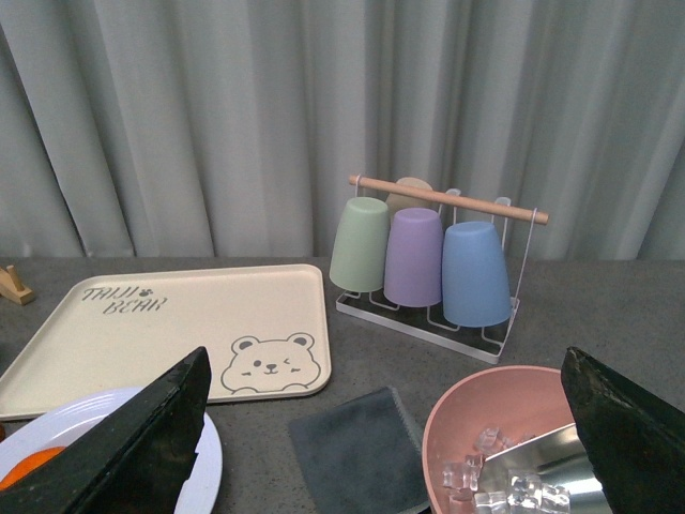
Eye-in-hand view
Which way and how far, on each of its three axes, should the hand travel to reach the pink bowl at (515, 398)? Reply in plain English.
About 14.5 cm to the right, 22.5 cm down and 19.1 cm forward.
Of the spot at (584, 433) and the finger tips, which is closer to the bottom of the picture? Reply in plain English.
The spot at (584, 433) is nearer the bottom of the picture than the finger tips.
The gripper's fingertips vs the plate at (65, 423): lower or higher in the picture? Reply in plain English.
In the picture, the gripper's fingertips appear higher than the plate at (65, 423).
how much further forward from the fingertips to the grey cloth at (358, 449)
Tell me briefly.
18.5 cm.
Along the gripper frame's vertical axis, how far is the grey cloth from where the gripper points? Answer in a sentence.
Moving 28.7 cm down aligns it.
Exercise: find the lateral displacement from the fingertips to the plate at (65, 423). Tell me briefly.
Looks like 28.5 cm to the left.
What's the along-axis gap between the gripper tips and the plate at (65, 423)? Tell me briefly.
20.7 cm along the approach axis.
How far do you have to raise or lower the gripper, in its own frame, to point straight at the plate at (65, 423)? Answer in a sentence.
For the arm to point straight at the plate at (65, 423), its up/down shift in the gripper frame is 28.0 cm down.
